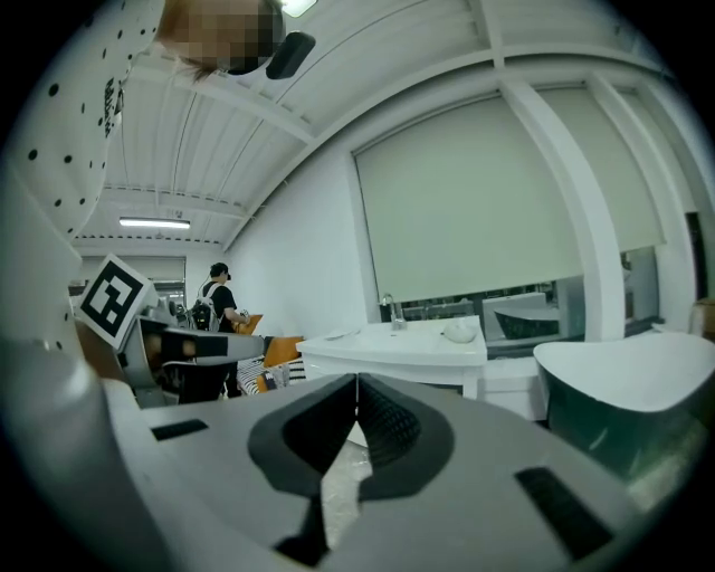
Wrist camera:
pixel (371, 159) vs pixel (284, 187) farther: pixel (284, 187)
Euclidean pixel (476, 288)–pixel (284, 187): 241.4 centimeters
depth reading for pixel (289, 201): 184.6 centimeters
